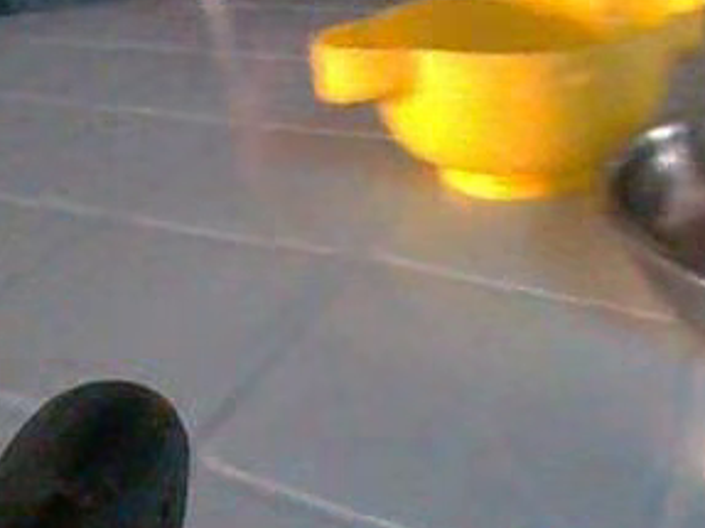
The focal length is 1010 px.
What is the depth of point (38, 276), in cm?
32.7
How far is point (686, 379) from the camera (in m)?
0.254
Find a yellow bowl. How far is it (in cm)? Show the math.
Location: (517, 89)
Endpoints: (318, 93), (664, 93)
Apparent size = 664 - 318 = 346 px
Real size ≈ 11.4 cm
Distance from the camera = focal length * real size / apparent size = 1010 * 11.4 / 346 = 33.3 cm
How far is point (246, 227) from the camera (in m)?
0.350
